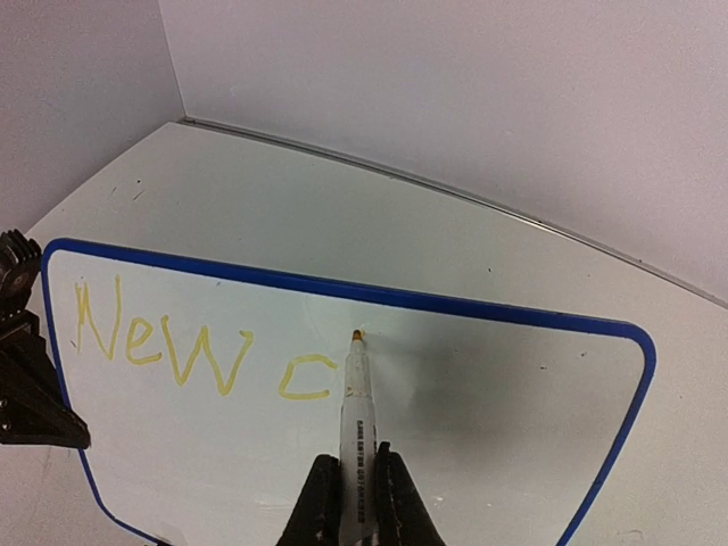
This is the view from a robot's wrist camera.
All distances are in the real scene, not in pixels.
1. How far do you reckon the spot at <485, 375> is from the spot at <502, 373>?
Just about 0.007 meters.
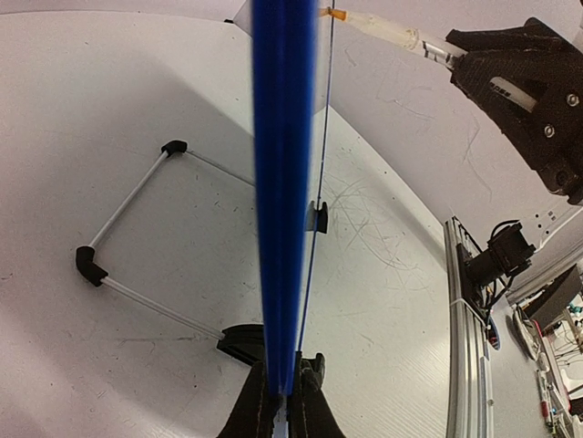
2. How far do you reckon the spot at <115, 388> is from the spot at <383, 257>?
Just about 0.350 meters.
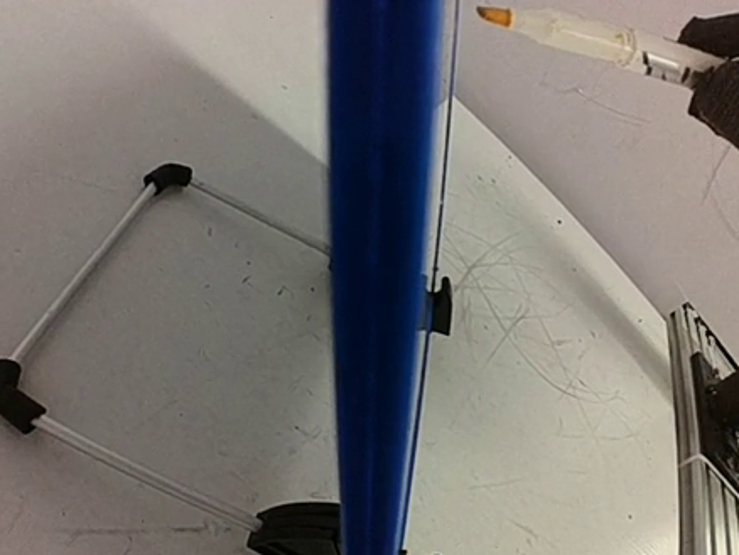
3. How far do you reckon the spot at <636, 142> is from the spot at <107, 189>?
Just about 0.601 meters.
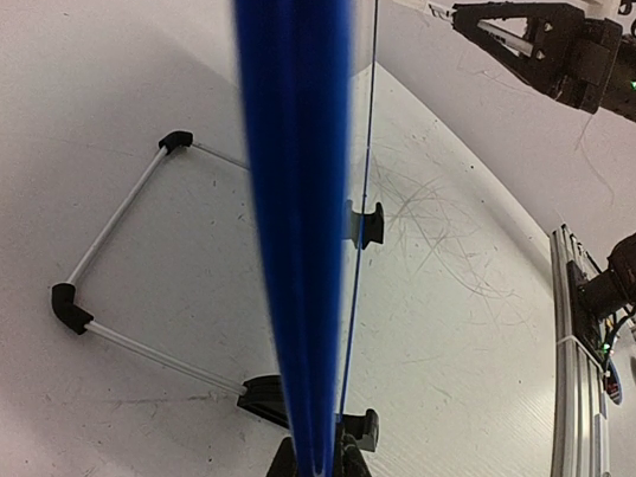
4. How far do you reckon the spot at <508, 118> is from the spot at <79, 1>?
Just about 0.642 meters.
